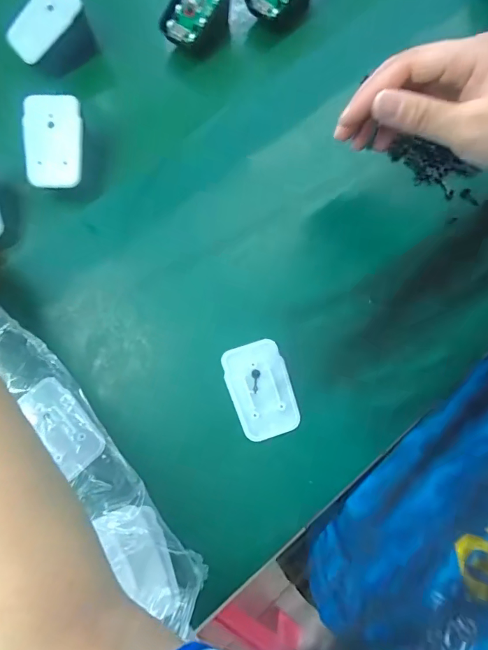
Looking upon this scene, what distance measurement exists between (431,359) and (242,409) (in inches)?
6.42

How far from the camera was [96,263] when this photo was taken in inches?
12.34

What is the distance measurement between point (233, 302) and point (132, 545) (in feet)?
0.635

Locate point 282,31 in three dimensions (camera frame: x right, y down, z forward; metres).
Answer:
(0.036, -0.277, 0.366)

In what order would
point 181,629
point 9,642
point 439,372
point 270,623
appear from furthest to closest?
point 270,623
point 439,372
point 181,629
point 9,642

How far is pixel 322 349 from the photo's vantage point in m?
0.343

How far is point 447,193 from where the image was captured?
331 millimetres

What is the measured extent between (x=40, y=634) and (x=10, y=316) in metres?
0.209

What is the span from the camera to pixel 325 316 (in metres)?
0.341

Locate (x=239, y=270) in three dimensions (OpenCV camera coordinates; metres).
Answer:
(-0.004, -0.047, 0.336)

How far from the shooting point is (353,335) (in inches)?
13.34

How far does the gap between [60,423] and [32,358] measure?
53 millimetres

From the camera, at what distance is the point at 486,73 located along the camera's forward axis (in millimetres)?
212

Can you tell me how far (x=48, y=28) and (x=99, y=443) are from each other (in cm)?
34.7

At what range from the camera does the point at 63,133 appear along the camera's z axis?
30.6 centimetres

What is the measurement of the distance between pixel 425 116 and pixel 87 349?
27.1 cm

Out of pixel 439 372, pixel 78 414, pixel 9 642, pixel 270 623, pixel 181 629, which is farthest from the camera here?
pixel 270 623

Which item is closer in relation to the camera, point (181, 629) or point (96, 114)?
point (181, 629)

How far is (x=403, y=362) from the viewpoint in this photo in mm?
327

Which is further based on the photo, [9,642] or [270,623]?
[270,623]

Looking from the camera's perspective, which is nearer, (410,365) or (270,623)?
(410,365)

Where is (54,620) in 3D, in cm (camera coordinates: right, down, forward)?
(-7.4, 11.6, 15.2)

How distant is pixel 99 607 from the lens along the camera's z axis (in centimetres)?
16.9
